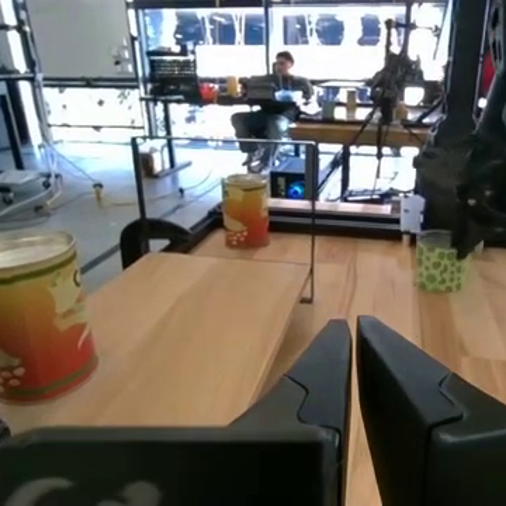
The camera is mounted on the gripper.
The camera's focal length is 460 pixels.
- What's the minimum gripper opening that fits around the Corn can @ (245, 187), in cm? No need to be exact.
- approx. 6 centimeters
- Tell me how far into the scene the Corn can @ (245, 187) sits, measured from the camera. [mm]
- approx. 630 millimeters
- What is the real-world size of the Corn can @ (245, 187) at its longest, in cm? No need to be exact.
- approx. 10 centimeters
